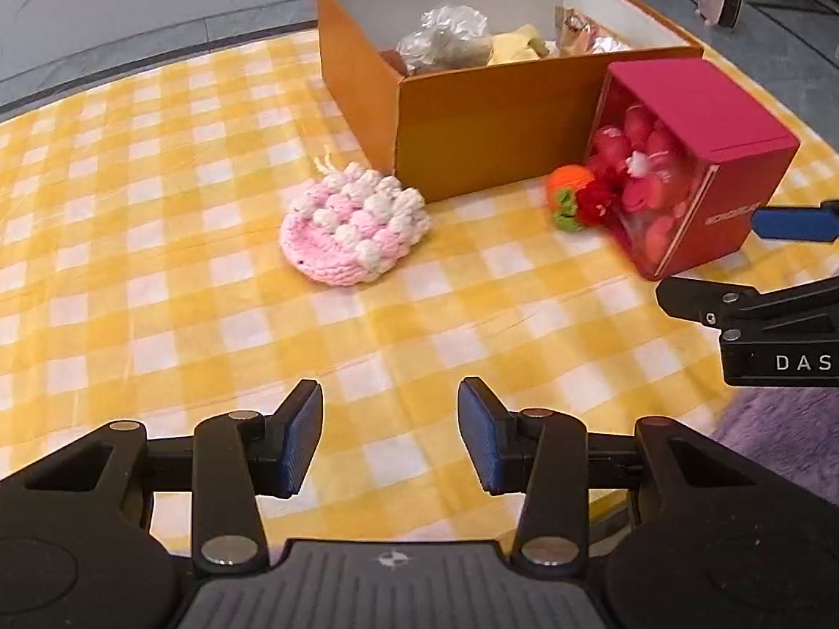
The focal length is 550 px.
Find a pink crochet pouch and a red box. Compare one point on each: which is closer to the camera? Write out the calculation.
Pink crochet pouch: at (355, 234), depth ≈ 35.1 cm
Red box: at (719, 183), depth ≈ 30.0 cm
Compare the depths: 30.0 < 35.1
Closer to the camera: red box
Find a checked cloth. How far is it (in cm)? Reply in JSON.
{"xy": [61, 249], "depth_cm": 37.7}
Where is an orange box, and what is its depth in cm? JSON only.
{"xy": [485, 132], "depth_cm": 37.4}
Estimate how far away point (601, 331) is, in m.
0.334
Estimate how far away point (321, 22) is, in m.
0.468
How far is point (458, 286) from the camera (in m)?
0.358
